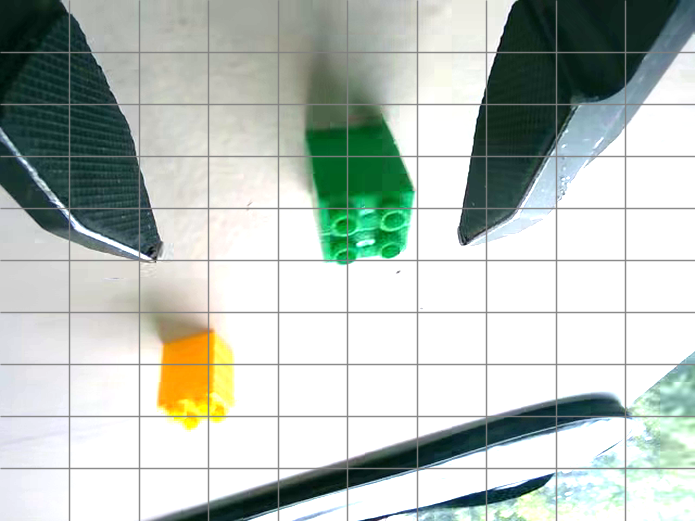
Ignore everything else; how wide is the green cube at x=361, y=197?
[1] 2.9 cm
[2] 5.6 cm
1

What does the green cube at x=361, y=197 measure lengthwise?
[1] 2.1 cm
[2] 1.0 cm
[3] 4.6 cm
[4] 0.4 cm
3

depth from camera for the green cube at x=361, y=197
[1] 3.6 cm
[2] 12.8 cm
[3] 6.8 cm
2

